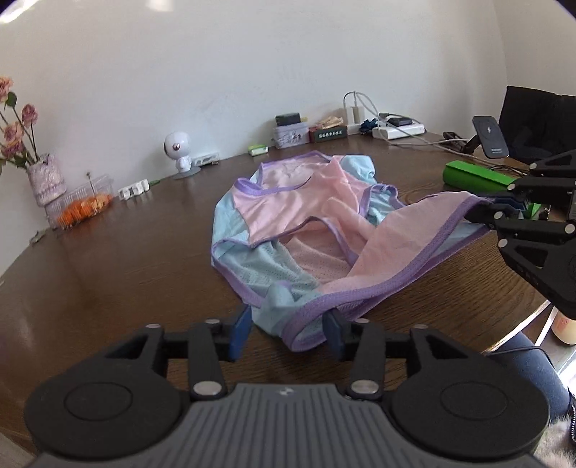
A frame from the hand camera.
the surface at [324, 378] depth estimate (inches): 6.0
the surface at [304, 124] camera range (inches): 28.4
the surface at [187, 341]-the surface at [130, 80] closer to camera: surface at [187, 341]
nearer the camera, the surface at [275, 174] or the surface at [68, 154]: surface at [275, 174]
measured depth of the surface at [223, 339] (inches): 3.8
